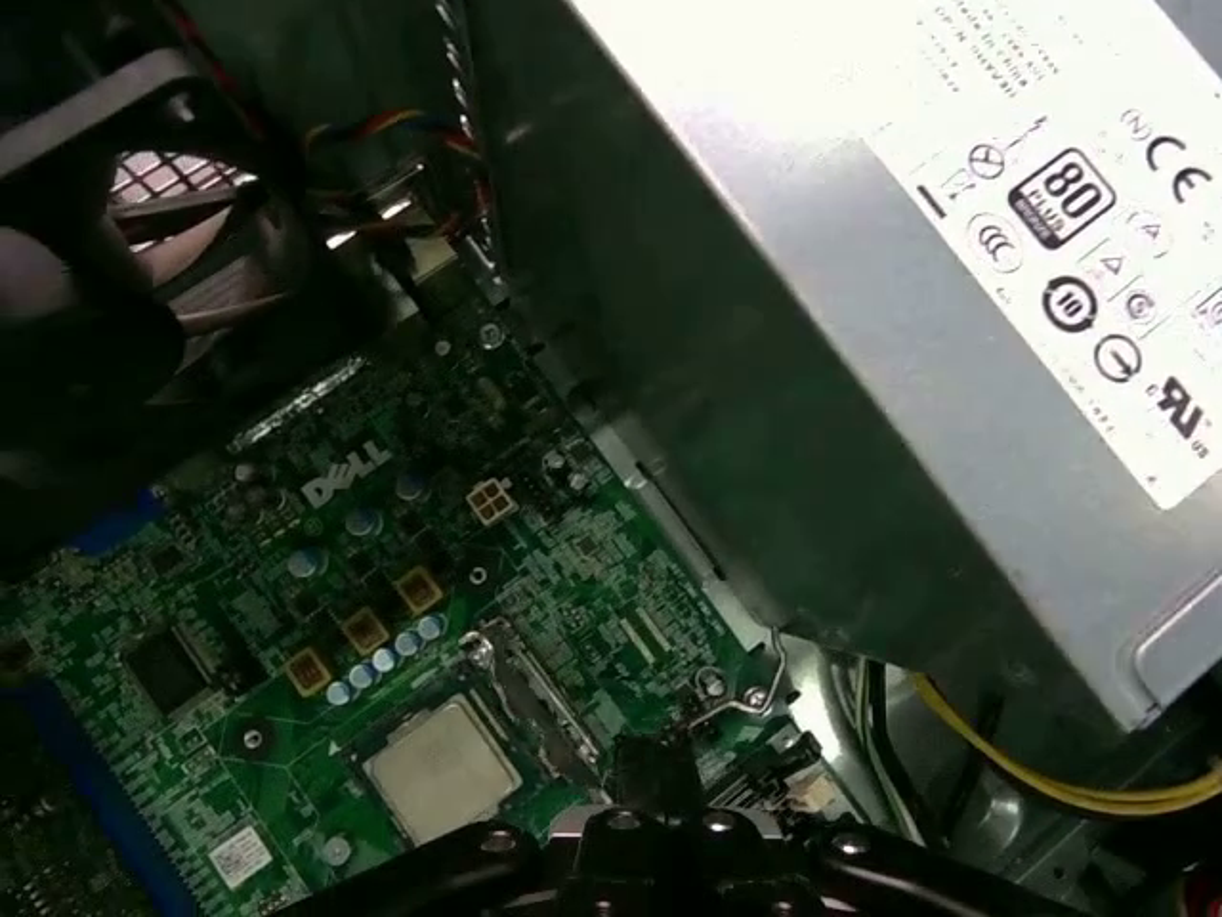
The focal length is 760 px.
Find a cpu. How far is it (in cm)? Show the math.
Location: (442, 772)
Edges: (390, 809), (494, 738)
Apparent size = √((494 - 390)² + (809 - 738)²) = 126 px
True size ≈ 3.3 cm
Distance = focal length × true size / apparent size = 760 × 3.3 / 126 = 19.9 cm
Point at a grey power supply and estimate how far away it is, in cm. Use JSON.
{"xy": [860, 365], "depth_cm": 8.5}
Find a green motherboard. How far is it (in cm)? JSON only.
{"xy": [249, 593], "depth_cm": 21.2}
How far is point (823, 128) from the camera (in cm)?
8.8
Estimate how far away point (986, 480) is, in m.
0.08
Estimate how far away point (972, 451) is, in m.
0.08
